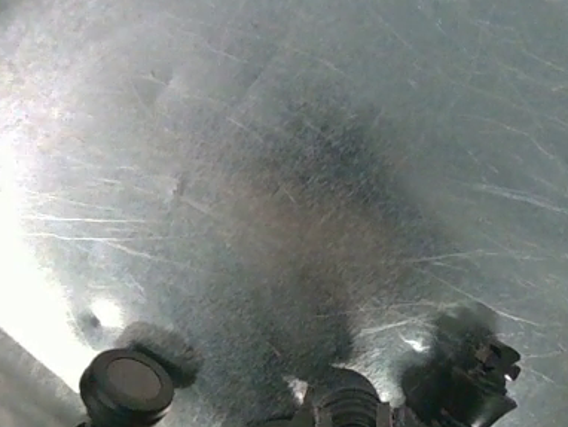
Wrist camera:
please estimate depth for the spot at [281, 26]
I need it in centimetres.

Maybe 11 cm.

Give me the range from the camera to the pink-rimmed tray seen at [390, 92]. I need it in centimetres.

11 cm, roughly.

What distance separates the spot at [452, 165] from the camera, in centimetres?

11 cm from the camera.

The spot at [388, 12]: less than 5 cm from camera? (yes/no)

no

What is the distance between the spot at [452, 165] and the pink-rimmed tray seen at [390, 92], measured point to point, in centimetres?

I'd say 2 cm.

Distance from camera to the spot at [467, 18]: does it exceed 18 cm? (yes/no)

no

